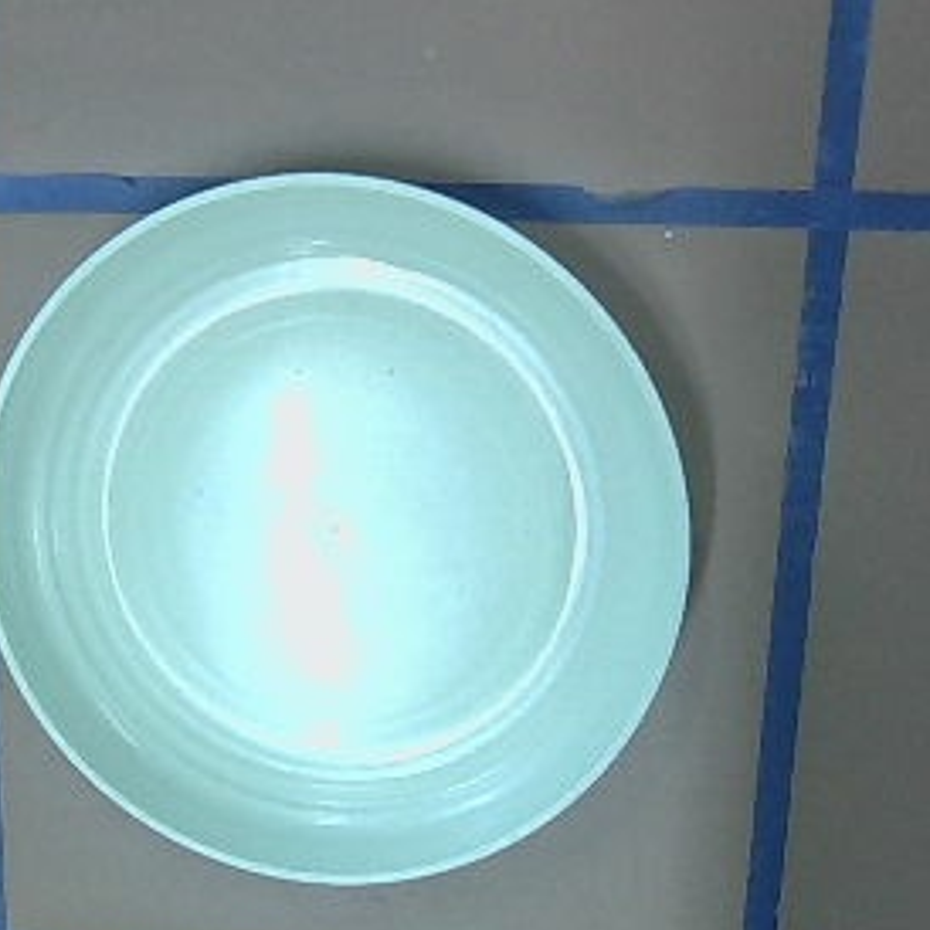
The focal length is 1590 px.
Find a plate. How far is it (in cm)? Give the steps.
Location: (327, 514)
Edge pixels: (9, 367), (652, 689)
Size in the image = √((652 - 9)² + (689 - 367)²) = 719 px
Real size ≈ 19.6 cm
Depth = focal length × real size / size in the image = 1590 × 19.6 / 719 = 43.3 cm
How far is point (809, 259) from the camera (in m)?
0.41
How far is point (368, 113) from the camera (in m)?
0.42
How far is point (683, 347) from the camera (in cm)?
42.6
